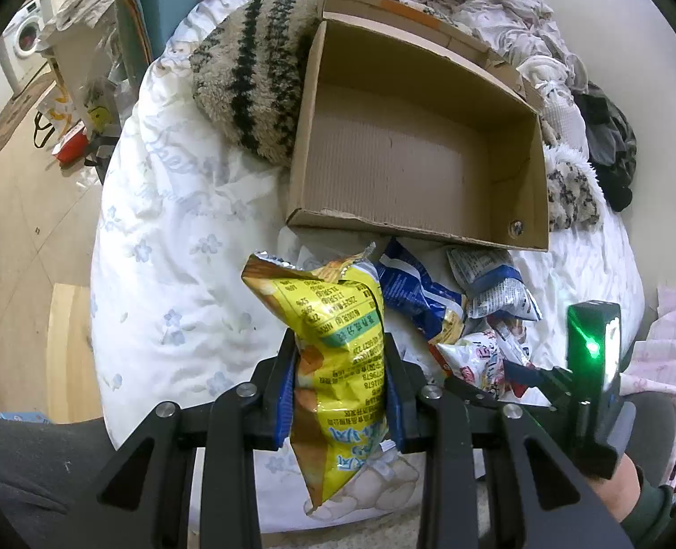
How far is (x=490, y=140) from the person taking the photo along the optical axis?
324 mm

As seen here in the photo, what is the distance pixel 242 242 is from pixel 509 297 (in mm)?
270

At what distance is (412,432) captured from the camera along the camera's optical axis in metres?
0.065

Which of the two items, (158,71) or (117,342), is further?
(158,71)

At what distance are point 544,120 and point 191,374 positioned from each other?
0.645 meters

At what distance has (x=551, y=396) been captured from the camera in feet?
0.543

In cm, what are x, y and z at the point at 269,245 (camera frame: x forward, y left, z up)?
(24.3, 6.2, 2.6)

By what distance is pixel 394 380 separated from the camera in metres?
0.084

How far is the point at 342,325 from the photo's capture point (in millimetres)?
86

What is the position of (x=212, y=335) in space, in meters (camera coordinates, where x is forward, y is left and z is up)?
(0.209, 0.104, -0.051)

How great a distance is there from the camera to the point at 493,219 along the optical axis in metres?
0.328

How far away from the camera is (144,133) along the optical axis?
0.789 feet

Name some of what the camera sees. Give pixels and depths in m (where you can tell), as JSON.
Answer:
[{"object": "empty cardboard box", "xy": [426, 162], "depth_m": 0.301}, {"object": "striped fluffy cushion", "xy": [256, 73], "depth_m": 0.216}, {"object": "floor", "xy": [33, 234]}, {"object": "white floral cover", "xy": [180, 251], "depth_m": 0.219}, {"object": "yellow chip bag", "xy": [332, 341], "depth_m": 0.083}]

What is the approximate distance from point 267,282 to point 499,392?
28.9cm

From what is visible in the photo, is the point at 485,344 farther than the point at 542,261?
No

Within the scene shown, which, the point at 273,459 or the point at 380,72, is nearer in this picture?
the point at 273,459

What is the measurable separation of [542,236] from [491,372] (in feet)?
0.544

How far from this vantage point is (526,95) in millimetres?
247
